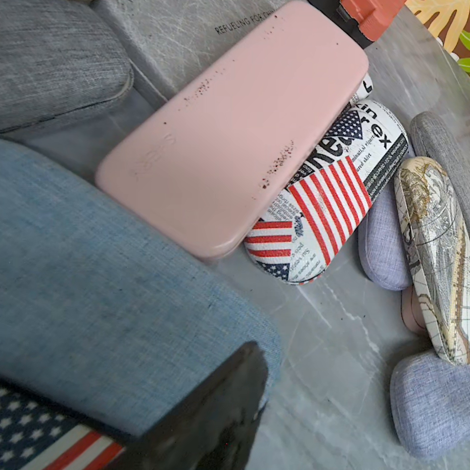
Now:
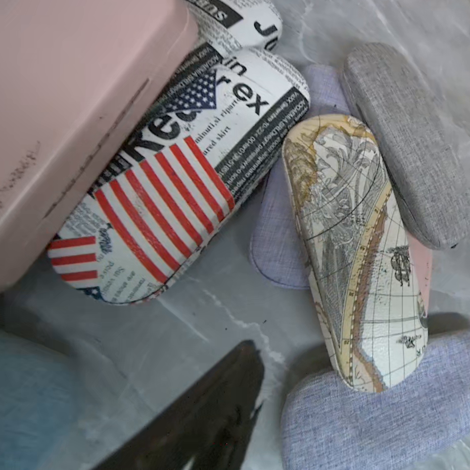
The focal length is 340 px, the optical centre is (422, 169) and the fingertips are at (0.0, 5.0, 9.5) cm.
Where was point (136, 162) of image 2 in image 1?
[317, 169]
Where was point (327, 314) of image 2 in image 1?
[437, 300]
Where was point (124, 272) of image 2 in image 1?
[308, 253]
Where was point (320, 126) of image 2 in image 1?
[425, 164]
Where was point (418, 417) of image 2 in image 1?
out of view
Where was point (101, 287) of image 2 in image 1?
[291, 264]
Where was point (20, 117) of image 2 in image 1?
[280, 121]
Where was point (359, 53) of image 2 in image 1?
[428, 118]
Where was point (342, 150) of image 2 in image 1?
[440, 182]
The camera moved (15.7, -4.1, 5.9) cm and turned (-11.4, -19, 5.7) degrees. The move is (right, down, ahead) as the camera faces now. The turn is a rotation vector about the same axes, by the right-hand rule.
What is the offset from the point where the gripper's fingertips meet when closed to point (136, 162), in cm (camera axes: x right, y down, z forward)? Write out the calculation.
Same point in image 1: (317, 169)
Lens distortion: small
Corrected for the turn = (317, 169) rotated by (11.4, 19, -5.7) degrees = (429, 106)
Disparity in x = 429 - 136 = 293 px
Pixels from centre = 429 - 422 = 7 px
Depth = (focal length × move right - pixels from centre × move ahead) / disparity = (340 × 15.7 - 7 × 5.9) / 293 = (5338 - 41.3) / 293 = 5296.7 / 293 = 18.1 cm
Right of the camera = (x - centre x) × depth / focal length = (136 - 422) × 18.1 / 340 = -15.2 cm
Down from the camera = (y - centre y) × depth / focal length = (162 - 169) × 18.1 / 340 = -0.4 cm
Offset = (right, down, depth) - fingertips = (-15.2, -0.4, 18.1) - (0.0, 5.0, 9.5) = (-15.2, -5.4, 8.6) cm
Between the fingers? no
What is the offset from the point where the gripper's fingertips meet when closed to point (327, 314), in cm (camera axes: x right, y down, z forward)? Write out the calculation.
Same point in image 1: (437, 300)
Lens distortion: small
Corrected for the turn = (437, 300) rotated by (11.4, 19, -5.7) degrees = (562, 226)
Disparity in x = 562 - 327 = 235 px
Pixels from centre = 562 - 422 = 140 px
Depth = (focal length × move right - pixels from centre × move ahead) / disparity = (340 × 15.7 - 140 × 5.9) / 235 = (5338 - 826) / 235 = 4512 / 235 = 19.2 cm
Right of the camera ≈ -5.3 cm
Down from the camera ≈ 7.7 cm
Offset = (right, down, depth) - fingertips = (-5.3, 7.7, 19.2) - (0.0, 5.0, 9.5) = (-5.3, 2.7, 9.7) cm
Between the fingers? no
